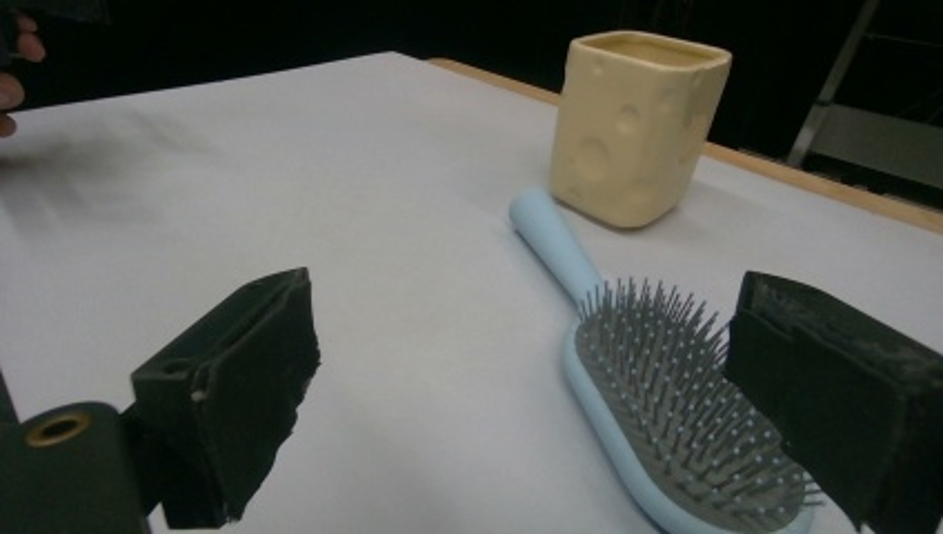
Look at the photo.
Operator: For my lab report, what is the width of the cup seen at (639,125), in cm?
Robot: about 9.8 cm
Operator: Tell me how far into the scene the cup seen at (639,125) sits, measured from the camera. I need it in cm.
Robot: about 28.4 cm
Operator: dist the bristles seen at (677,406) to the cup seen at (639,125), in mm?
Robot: about 170 mm
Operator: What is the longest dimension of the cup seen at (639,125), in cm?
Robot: about 13.9 cm
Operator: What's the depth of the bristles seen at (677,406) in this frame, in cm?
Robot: about 18.6 cm
